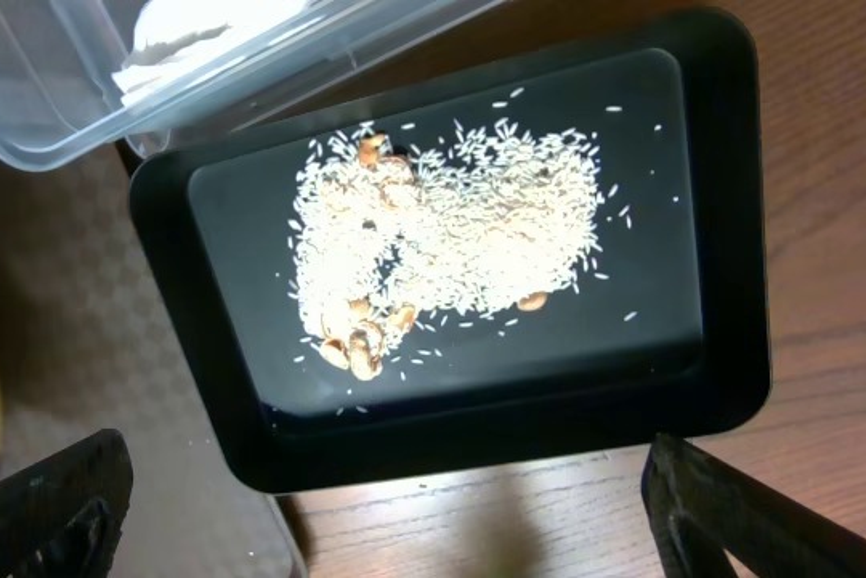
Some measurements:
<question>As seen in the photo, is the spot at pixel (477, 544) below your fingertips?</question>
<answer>yes</answer>
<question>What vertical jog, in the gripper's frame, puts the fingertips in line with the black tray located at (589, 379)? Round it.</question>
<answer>down 0.09 meters</answer>
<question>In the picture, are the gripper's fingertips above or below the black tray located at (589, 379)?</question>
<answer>below</answer>
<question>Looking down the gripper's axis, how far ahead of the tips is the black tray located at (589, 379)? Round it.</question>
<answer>around 0.17 meters</answer>
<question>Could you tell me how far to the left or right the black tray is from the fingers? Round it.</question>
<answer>right 0.11 meters</answer>
